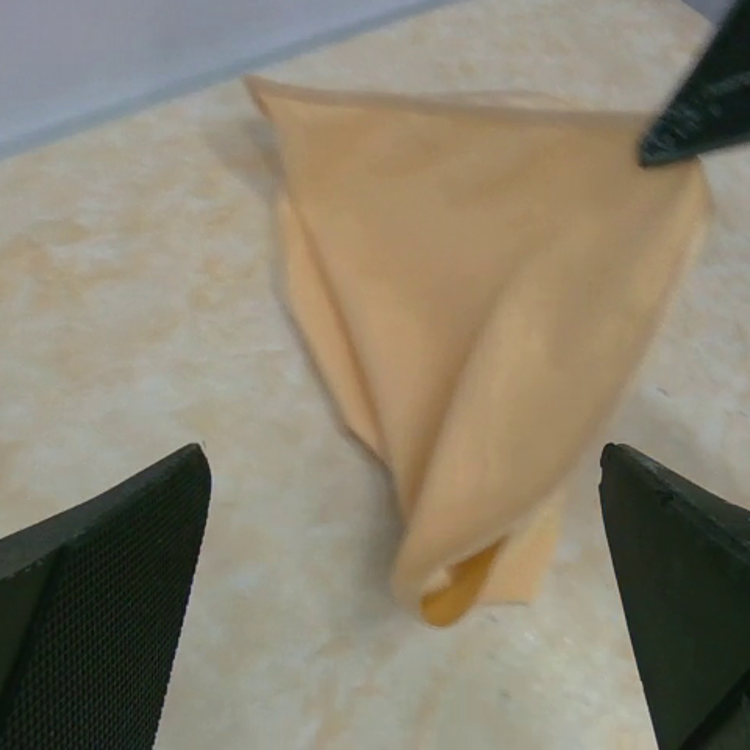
<question>In gripper-forward terms, how far away is the cloth at (446, 332) from the tips?
(A) 0.402 m
(B) 0.188 m</question>
<answer>B</answer>
<question>Should you shift left or right to be lined up with the cloth at (446, 332)?
(A) right
(B) left</question>
<answer>A</answer>
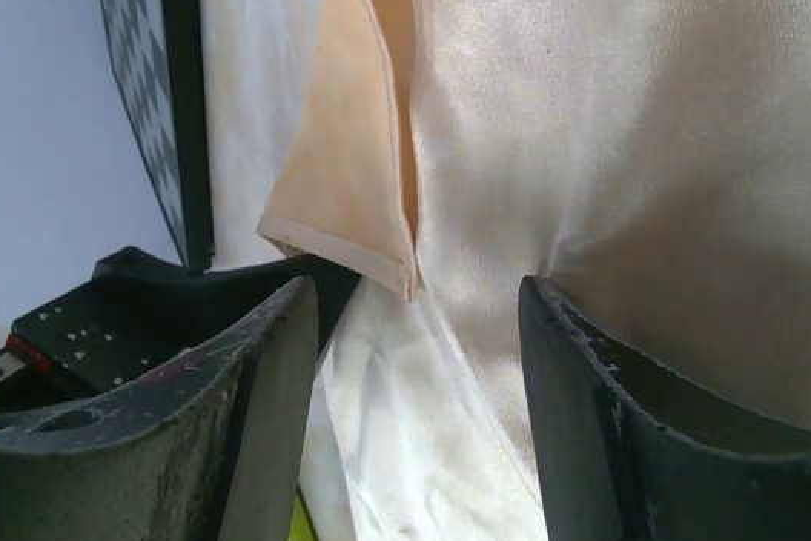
<question>Should you shift left or right to be lined up with the cloth at (696, 85)?
(A) right
(B) left</question>
<answer>A</answer>
